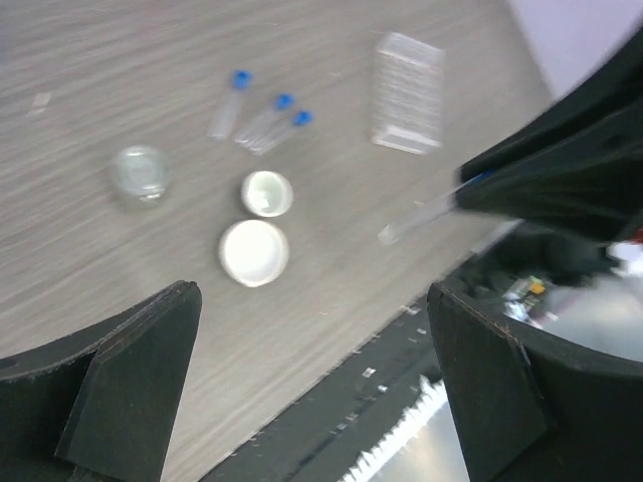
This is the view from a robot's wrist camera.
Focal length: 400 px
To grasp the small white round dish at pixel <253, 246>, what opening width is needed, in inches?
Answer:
Best guess: 2.8 in.
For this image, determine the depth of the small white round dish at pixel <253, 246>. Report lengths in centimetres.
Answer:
Roughly 40.3 cm from the viewpoint.
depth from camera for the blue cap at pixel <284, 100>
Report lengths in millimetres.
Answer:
About 440 mm from the camera.
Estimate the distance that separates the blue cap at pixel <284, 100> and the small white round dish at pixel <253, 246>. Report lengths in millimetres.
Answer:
My estimate is 169 mm.
